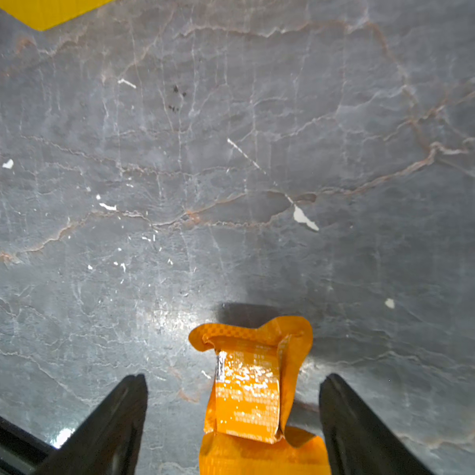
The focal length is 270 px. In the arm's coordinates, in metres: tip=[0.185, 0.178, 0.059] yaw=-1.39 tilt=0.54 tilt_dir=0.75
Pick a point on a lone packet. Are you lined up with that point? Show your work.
Lone packet: at (250, 395)
Spot straight below the gripper: (257, 345)
Error right in the picture ≈ -0.003 m
Error up in the picture ≈ -0.023 m
Picture right, in the arm's axes = (cos(yaw), sin(yaw)) = (cos(-1.39), sin(-1.39)) = (0.180, -0.984)
Picture up, in the arm's axes = (-sin(yaw), cos(yaw)) = (0.984, 0.180)
Move = error right * picture right + error up * picture up = -0.003 * (0.180, -0.984) + (-0.023) * (0.984, 0.180) = (-0.023, -0.001) m
New position = tip + move = (0.185, 0.178) + (-0.023, -0.001) = (0.162, 0.177) m
Length of the move = sqrt((-0.023)^2 + (-0.001)^2) = 0.023 m
Lined up (within 0.02 m)? 0.023 >= 0.02, so no
